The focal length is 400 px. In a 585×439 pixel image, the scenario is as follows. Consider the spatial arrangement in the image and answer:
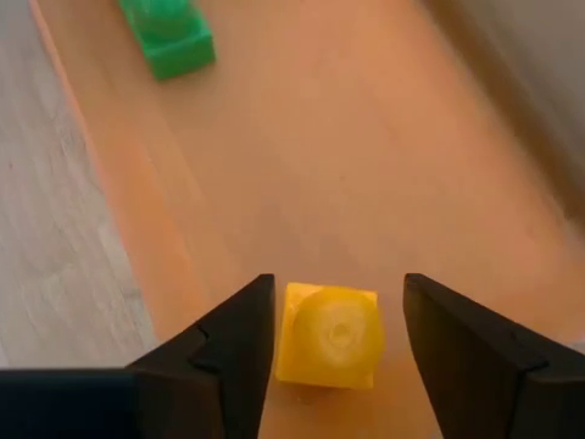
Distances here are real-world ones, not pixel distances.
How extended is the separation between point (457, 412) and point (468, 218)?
0.402ft

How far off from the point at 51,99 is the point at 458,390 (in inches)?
7.99

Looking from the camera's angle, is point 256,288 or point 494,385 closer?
point 494,385

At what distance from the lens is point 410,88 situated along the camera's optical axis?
0.200 meters

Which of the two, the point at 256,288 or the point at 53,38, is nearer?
the point at 256,288

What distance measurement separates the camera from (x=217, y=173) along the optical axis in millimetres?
179

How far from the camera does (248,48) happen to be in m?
0.200

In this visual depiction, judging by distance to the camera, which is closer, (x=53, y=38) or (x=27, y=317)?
(x=27, y=317)

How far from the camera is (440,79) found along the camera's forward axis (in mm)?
203

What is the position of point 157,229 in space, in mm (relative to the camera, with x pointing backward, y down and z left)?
(-170, 4, 58)

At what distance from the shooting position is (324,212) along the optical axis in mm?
177

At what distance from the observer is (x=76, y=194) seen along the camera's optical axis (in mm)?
172

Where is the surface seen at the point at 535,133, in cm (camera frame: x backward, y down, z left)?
(-18.3, -4.1, -11.6)

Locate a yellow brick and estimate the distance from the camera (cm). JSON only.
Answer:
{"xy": [329, 335], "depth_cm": 10.9}

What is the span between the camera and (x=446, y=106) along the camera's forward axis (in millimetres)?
198

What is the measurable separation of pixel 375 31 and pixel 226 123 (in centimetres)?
9.7

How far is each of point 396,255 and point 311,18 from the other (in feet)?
0.435

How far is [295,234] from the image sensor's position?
173 mm
